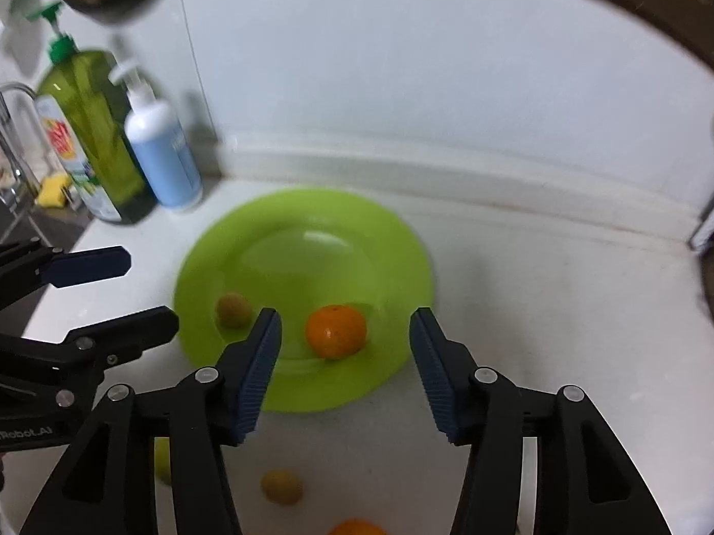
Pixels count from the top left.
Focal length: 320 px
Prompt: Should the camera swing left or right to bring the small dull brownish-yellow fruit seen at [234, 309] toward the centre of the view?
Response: left

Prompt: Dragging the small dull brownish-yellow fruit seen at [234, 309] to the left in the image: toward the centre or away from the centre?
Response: away from the centre

